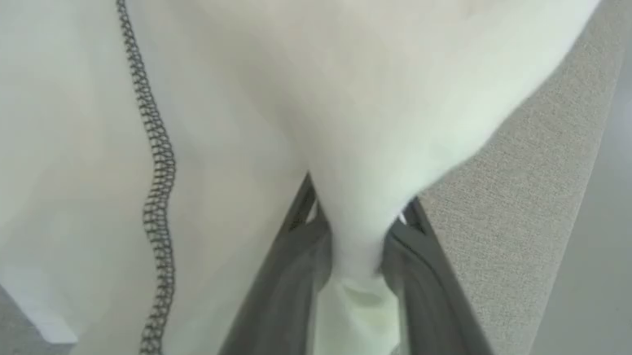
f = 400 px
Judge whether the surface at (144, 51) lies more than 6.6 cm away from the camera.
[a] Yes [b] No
[a] Yes
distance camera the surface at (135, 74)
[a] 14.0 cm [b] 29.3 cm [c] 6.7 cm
[a] 14.0 cm
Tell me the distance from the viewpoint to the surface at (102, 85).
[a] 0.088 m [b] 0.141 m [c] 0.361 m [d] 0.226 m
[b] 0.141 m
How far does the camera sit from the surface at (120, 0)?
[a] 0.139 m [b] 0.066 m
[a] 0.139 m
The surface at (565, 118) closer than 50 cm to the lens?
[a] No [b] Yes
[b] Yes
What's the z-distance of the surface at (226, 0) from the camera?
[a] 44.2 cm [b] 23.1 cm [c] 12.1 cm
[c] 12.1 cm
